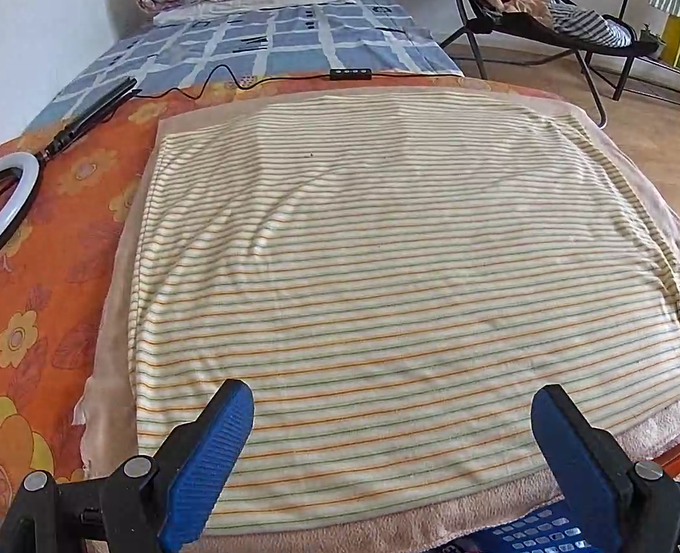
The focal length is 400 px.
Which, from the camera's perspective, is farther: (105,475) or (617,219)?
(617,219)

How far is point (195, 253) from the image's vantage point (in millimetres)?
338

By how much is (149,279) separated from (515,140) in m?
0.454

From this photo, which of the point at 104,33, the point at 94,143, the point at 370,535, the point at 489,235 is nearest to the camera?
the point at 370,535

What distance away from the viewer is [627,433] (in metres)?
0.227

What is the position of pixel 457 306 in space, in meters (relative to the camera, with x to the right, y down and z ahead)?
(0.091, 0.024, 0.299)

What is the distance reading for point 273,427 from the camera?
0.805 ft

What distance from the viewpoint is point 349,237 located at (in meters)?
0.348

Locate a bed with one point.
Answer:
(33, 286)

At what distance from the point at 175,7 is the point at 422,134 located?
44.99 inches

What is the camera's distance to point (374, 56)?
28.89 inches

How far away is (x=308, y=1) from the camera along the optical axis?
1107 millimetres

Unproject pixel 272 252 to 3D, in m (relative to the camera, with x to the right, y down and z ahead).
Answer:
(-0.058, -0.021, 0.337)

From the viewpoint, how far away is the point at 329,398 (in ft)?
0.849

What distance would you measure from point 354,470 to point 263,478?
2.29 inches

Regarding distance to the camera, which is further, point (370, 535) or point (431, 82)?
point (431, 82)

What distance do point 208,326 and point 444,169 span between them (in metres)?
0.289

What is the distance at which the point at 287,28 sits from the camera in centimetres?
90.7
